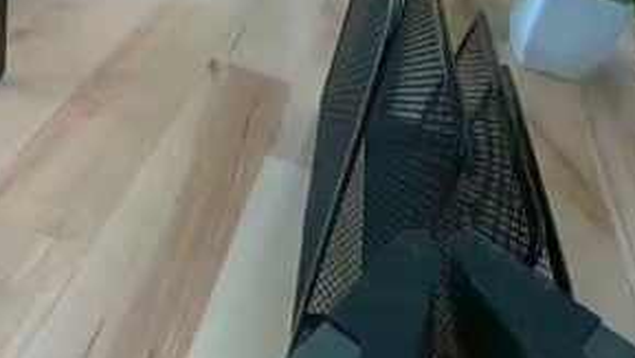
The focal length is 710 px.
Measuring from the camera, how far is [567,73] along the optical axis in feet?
1.71

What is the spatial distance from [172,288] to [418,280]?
0.18 m

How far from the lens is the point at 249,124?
336 mm

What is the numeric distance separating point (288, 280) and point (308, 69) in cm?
15.1

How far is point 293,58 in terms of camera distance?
39.0cm

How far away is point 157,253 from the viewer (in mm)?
264

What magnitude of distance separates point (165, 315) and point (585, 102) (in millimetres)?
374

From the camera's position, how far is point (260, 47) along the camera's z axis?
392 mm

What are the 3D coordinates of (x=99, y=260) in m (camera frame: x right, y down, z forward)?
(-0.075, 0.028, 0.256)

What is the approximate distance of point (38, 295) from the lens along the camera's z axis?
0.24 meters

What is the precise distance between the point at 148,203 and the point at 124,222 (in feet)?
0.05

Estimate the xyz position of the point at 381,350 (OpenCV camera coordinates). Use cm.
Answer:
(0.6, 1.6, 6.9)

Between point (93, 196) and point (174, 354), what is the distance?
77mm

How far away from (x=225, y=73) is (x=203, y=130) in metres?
0.05

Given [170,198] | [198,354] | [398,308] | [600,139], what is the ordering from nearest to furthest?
1. [398,308]
2. [198,354]
3. [170,198]
4. [600,139]

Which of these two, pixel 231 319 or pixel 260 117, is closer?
pixel 231 319

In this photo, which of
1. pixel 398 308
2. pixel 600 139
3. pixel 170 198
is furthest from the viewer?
pixel 600 139

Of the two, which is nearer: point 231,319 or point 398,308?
point 398,308

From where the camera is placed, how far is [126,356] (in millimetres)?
230

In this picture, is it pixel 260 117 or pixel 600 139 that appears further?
pixel 600 139

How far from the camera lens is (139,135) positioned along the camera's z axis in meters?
0.31

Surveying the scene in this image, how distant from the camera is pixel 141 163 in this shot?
298mm

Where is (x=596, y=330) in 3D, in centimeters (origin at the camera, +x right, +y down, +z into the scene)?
(2.9, 1.5, 7.1)
